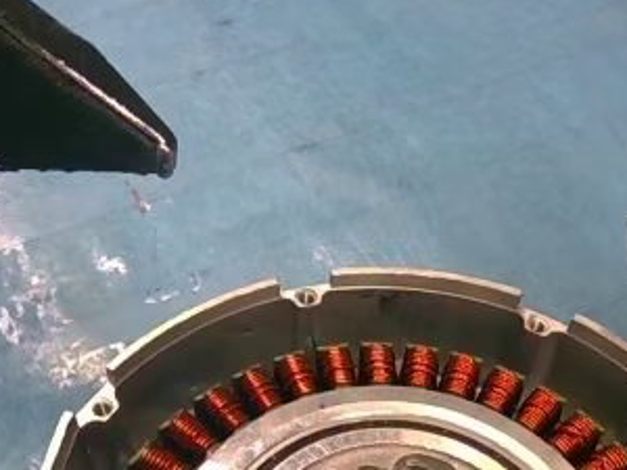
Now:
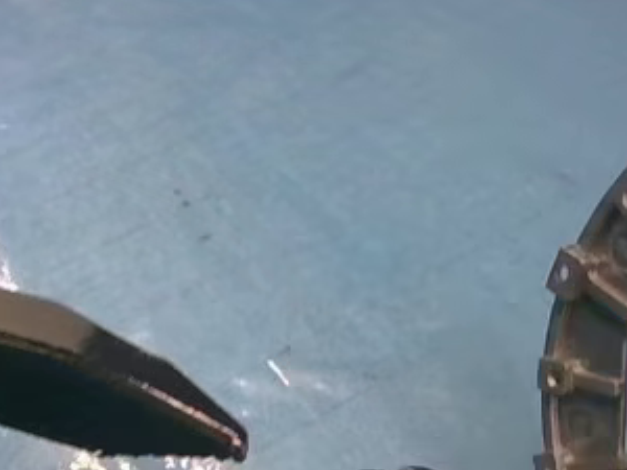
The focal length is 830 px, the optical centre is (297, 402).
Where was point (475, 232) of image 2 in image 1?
[535, 51]
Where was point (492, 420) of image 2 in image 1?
[541, 243]
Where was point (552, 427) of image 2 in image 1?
out of view
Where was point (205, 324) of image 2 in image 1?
[218, 111]
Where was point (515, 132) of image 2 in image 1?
out of view
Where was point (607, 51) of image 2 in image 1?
out of view
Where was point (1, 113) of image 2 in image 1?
out of view
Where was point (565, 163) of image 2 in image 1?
out of view
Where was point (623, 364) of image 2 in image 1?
out of view
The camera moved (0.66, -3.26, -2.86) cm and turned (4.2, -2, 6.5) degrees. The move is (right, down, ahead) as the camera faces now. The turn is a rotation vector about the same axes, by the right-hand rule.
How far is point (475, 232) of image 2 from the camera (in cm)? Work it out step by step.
Same point in image 1: (535, 51)
Lens distortion: small
Corrected for the turn = (535, 51) rotated by (-4.2, 2, -6.5) degrees = (522, 92)
Disparity in y = 92 - 232 = -140 px
Pixels from centre = 92 - 402 = -310 px
Depth = (focal length × move down - pixels from centre × move ahead) / disparity = (830 × (-3.26) - (-310) × (-2.86)) / (-140) = (-2705.8 - 886.6) / (-140) = -3592.4 / (-140) = 25.7 cm
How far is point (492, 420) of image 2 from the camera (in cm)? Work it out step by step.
Same point in image 1: (541, 243)
Lens distortion: small
Corrected for the turn = (541, 243) rotated by (-4.2, 2, -6.5) degrees = (553, 276)
Disparity in y = 276 - 420 = -144 px
Pixels from centre = 276 - 402 = -126 px
Depth = (focal length × move down - pixels from centre × move ahead) / disparity = (830 × (-3.26) - (-126) × (-2.86)) / (-144) = (-2705.8 - 360.36) / (-144) = -3066.16 / (-144) = 21.3 cm
